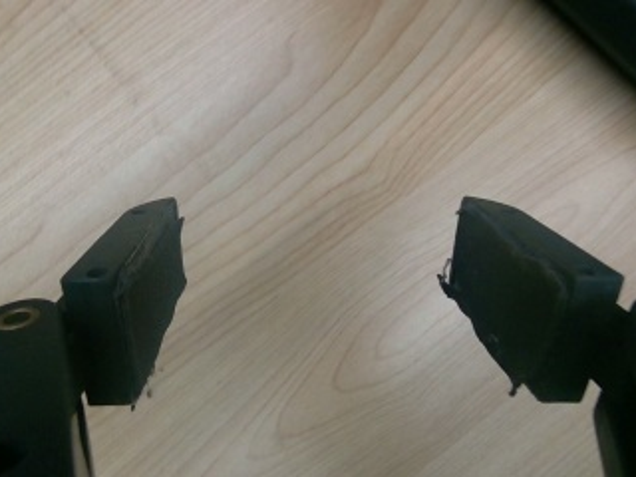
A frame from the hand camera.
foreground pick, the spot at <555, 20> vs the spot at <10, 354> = The spot at <10, 354>.
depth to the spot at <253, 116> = 18.5 cm.
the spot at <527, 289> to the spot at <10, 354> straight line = 8.6 cm.
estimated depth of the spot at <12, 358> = 5.9 cm.
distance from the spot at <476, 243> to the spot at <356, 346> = 9.6 cm.
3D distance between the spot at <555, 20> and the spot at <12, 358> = 22.9 cm.
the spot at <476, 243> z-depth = 9.8 cm.
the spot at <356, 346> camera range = 18.0 cm.
